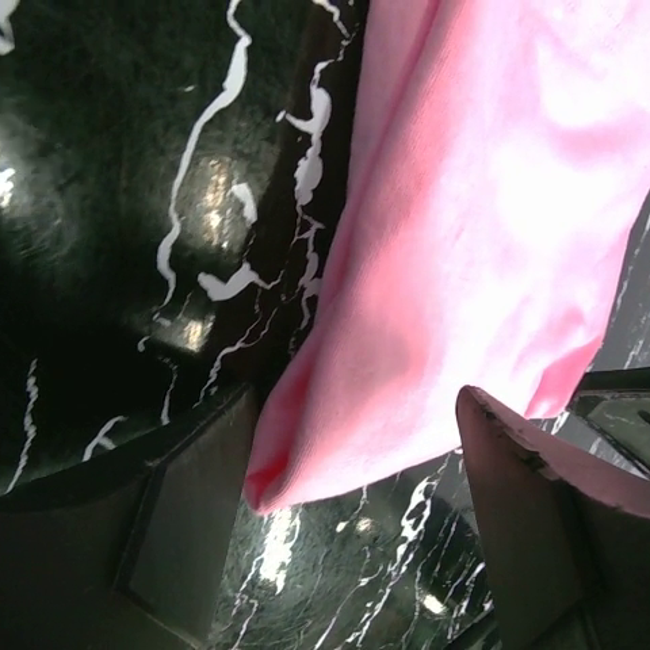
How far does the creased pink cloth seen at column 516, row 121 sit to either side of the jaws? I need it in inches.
2.0 inches right
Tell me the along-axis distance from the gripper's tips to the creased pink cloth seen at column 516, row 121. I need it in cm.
approximately 7.3 centimeters
